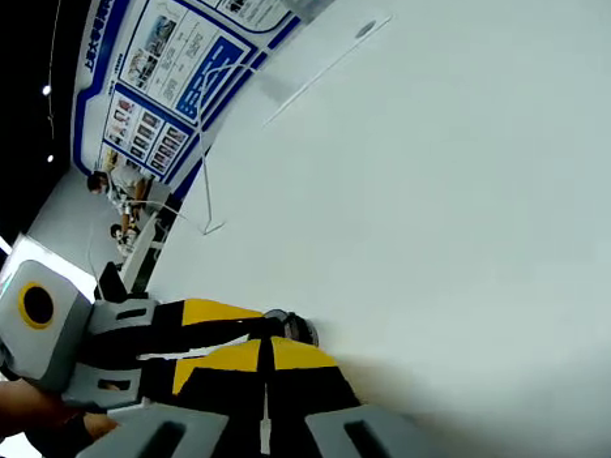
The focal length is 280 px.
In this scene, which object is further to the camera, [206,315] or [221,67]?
[221,67]

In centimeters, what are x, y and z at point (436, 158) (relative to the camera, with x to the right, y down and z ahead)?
(7.2, -3.6, 13.4)

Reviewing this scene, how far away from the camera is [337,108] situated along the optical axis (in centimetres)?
26.0

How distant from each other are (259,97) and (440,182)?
2.097 feet

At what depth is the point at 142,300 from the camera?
15.8 centimetres

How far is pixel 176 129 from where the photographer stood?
2587 millimetres

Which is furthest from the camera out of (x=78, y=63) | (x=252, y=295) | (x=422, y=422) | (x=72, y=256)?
(x=72, y=256)

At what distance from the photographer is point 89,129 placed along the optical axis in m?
2.618

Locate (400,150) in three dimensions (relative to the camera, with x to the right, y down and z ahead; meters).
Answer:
(0.060, -0.047, 0.161)

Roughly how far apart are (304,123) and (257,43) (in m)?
2.004

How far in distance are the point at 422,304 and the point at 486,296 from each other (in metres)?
0.029

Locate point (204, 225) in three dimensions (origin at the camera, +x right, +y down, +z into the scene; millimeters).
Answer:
(-168, -5, 439)

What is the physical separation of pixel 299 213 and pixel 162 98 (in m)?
2.768

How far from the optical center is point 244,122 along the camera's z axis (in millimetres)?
622

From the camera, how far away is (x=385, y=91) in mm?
204

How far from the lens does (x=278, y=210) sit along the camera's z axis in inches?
9.95

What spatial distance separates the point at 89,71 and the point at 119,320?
10.721ft

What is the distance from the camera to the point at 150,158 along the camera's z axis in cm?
299.4

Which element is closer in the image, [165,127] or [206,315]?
[206,315]

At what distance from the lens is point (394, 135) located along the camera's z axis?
0.561ft

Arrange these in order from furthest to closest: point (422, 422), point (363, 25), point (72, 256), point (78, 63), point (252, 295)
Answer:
point (72, 256) > point (78, 63) > point (363, 25) > point (252, 295) > point (422, 422)

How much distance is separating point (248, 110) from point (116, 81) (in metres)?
2.532
